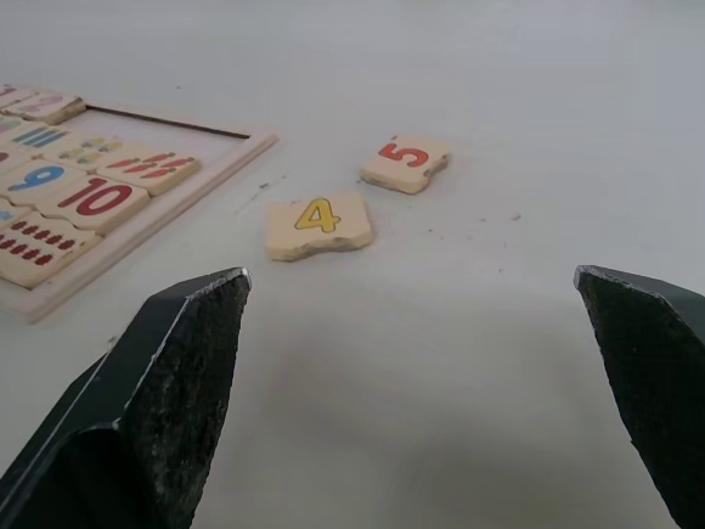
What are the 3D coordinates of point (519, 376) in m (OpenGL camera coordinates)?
(0.041, -0.027, -0.116)

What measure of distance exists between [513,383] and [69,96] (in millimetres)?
284

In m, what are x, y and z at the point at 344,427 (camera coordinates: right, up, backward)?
(-0.002, -0.037, -0.110)

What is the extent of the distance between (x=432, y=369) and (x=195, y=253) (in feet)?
0.30

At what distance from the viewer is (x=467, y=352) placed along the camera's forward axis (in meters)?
0.12

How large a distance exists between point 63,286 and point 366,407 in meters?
0.11

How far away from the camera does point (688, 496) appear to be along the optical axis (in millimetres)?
67

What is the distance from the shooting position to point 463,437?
10.6 cm

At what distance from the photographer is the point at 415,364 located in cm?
12.2

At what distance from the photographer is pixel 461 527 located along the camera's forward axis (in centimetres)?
9.2

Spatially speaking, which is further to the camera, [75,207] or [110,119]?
[110,119]

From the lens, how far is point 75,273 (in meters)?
0.16

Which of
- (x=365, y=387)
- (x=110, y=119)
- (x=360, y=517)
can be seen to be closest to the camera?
(x=360, y=517)

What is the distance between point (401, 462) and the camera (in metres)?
0.10

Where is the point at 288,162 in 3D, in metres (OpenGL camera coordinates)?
(-0.028, 0.044, -0.207)

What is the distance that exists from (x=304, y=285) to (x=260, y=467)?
0.06m

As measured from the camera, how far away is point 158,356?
0.07 meters

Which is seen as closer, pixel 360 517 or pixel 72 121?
pixel 360 517

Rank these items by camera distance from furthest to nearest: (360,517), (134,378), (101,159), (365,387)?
(101,159) > (365,387) > (360,517) > (134,378)

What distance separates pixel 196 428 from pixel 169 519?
0.01m

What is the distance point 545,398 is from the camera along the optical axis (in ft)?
0.36

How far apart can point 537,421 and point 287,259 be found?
89 millimetres
